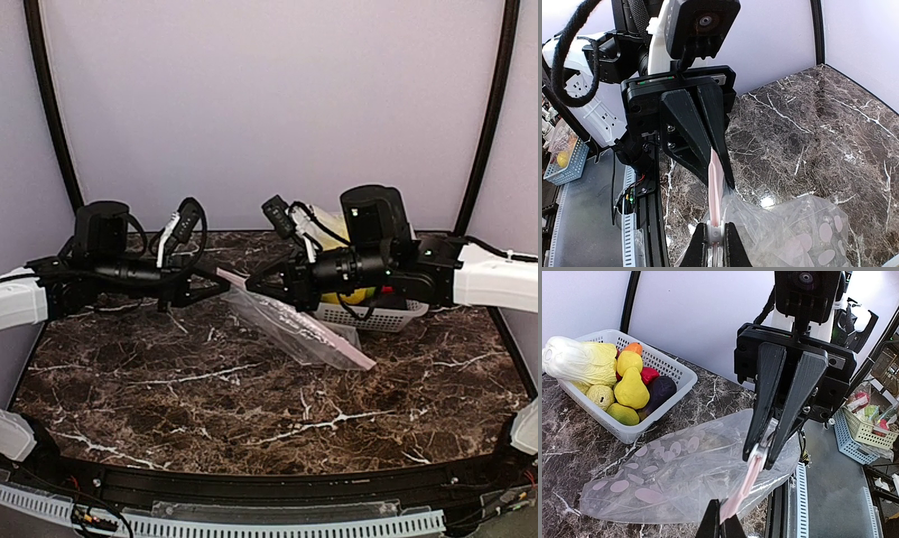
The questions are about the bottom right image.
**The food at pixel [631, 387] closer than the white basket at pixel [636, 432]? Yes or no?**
No.

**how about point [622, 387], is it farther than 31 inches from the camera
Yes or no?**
No.

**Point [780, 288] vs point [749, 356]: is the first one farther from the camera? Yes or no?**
No.

